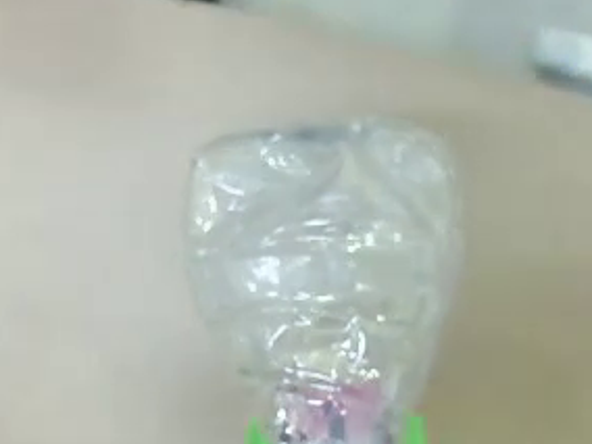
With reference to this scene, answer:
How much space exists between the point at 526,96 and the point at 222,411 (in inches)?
4.97

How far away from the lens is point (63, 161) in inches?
8.65

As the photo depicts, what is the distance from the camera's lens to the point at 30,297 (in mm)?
224

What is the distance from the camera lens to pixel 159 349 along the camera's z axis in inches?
8.71

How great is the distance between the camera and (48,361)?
22.5cm

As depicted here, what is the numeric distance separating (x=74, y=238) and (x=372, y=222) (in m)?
0.12

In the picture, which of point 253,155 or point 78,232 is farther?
point 78,232

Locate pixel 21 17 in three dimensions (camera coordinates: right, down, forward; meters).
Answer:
(-0.082, -0.063, 0.218)

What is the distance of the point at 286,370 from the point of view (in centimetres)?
12.0

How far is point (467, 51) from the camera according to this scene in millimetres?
1065

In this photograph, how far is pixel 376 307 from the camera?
4.79 inches

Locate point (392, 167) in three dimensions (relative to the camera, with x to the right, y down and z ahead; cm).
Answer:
(1.6, -0.9, 12.9)

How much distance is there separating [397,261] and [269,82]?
10.3cm

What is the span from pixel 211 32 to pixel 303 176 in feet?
0.33

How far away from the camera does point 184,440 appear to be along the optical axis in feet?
0.73

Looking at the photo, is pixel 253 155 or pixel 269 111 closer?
pixel 253 155

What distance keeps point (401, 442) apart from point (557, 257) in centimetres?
10.9

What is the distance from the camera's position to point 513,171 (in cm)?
20.9

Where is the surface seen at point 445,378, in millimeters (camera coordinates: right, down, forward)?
(43, 45, 215)

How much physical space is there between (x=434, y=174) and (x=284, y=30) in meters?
0.10
